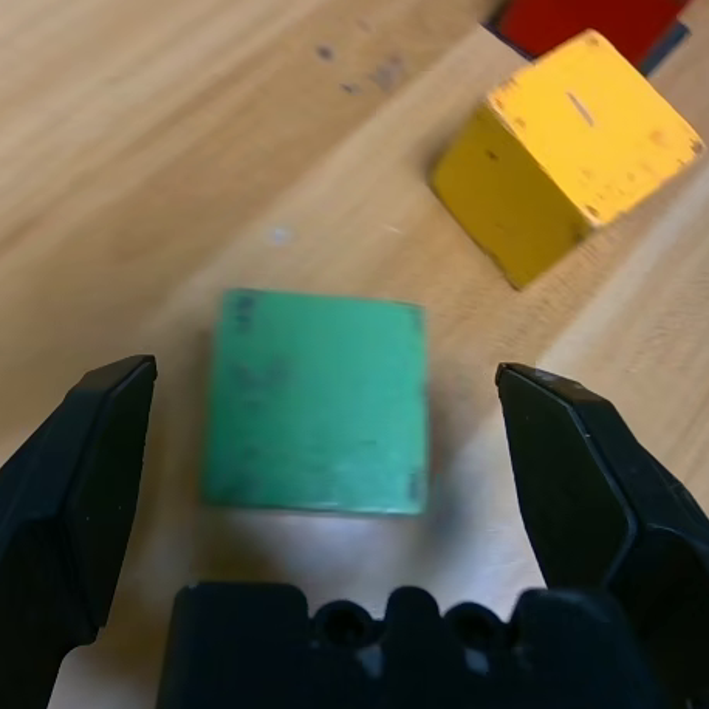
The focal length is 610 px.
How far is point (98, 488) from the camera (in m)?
0.087
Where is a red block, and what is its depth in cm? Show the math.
Pixel: (633, 10)
Endpoints: (497, 22), (674, 22)
Apparent size = 674 - 497 = 177 px
Physical size ≈ 4.8 cm
Distance from the camera = focal length * physical size / apparent size = 610 * 4.8 / 177 = 16.5 cm
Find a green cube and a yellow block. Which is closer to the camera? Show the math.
Green cube: pixel (316, 404), depth ≈ 10.7 cm
Yellow block: pixel (575, 140), depth ≈ 13.4 cm
Compare the depths: 10.7 < 13.4
Closer to the camera: green cube
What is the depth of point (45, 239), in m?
0.155
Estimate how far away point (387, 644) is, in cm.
6.0
